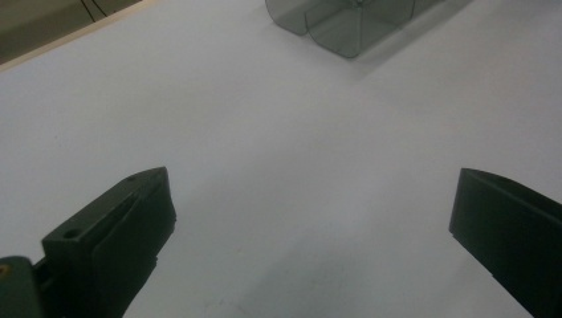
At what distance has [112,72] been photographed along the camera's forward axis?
284 mm

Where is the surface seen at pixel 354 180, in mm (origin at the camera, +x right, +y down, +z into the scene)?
(42, 12, 163)

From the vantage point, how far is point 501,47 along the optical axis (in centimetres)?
20.9

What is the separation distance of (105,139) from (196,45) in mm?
129

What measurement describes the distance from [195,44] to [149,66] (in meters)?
0.05

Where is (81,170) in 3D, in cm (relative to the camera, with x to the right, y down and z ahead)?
(-14.5, 0.8, 20.7)

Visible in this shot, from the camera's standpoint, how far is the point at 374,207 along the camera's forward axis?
0.498 feet

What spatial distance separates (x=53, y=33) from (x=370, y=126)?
146.4 cm

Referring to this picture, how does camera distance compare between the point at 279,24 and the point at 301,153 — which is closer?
the point at 301,153

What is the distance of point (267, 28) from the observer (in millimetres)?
284

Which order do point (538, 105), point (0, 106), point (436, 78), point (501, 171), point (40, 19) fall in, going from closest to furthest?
point (501, 171), point (538, 105), point (436, 78), point (0, 106), point (40, 19)

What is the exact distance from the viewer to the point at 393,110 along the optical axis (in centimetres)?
19.0

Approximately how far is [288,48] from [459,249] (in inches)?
7.94

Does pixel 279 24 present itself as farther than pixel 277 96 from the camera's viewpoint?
Yes

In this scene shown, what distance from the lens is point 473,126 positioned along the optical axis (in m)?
0.17

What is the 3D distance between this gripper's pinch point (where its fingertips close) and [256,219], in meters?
0.06

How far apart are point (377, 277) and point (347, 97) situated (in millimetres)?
123

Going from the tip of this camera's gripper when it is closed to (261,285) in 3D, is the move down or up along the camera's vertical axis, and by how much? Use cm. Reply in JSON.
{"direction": "down", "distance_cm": 5.3}

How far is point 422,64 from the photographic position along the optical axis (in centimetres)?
21.2

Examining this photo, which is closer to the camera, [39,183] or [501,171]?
[501,171]

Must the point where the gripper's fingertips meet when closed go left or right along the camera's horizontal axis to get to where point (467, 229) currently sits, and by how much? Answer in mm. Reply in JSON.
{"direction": "right", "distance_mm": 46}

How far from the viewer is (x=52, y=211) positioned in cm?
18.7

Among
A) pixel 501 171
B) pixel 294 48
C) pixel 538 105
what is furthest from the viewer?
pixel 294 48

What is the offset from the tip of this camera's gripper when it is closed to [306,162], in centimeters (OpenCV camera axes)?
(0.6, -0.6, 6.3)

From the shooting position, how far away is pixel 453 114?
17.9cm

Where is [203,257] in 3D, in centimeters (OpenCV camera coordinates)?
(-4.1, 5.2, 15.1)

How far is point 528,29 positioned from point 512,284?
23.2cm
